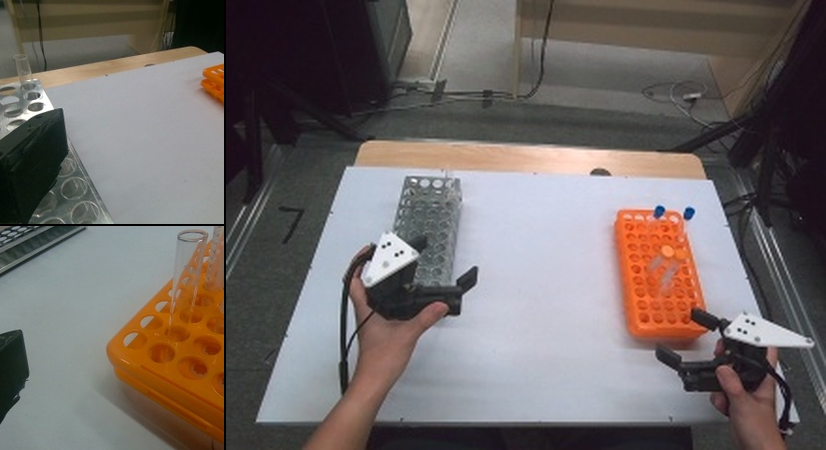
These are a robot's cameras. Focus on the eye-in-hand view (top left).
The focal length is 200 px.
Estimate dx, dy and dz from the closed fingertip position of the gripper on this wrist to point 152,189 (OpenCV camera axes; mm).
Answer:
(22, 93, 134)

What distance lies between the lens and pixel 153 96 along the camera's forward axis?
0.397 metres

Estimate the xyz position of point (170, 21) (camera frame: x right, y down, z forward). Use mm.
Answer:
(526, -822, 1763)

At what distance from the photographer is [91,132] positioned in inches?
12.50

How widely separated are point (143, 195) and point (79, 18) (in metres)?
1.526

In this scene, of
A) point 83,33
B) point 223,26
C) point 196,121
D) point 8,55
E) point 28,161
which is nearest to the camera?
point 28,161

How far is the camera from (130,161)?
0.907 ft

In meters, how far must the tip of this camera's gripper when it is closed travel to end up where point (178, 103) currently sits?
0.294

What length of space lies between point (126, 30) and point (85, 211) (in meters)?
1.751

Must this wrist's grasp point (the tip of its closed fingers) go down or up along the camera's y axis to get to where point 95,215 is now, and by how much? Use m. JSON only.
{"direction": "down", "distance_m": 0.074}

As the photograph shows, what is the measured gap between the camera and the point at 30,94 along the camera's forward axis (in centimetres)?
26.3

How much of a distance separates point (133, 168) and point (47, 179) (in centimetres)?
20.3

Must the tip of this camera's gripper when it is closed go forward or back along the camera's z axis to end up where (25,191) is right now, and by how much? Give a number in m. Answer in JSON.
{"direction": "back", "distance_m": 0.041}

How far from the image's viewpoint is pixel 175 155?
28.3 cm

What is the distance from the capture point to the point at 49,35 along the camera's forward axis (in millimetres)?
1507

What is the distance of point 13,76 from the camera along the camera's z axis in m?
1.764

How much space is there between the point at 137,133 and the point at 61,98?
15.8cm

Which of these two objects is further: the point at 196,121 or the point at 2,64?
the point at 2,64

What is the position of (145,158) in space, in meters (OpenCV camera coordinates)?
(0.047, 0.065, 0.280)

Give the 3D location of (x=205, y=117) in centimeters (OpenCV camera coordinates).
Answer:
(17.2, 0.9, 35.1)

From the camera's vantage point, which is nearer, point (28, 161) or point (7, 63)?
point (28, 161)

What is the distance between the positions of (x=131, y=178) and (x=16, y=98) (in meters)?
0.168

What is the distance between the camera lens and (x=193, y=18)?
4.341 feet

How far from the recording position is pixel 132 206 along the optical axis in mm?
227

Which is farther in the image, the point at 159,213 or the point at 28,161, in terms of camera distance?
the point at 159,213

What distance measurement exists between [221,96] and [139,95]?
16.3 cm

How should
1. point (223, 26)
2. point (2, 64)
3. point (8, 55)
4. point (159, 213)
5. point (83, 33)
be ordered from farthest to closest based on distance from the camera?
point (8, 55) > point (2, 64) > point (83, 33) > point (223, 26) > point (159, 213)
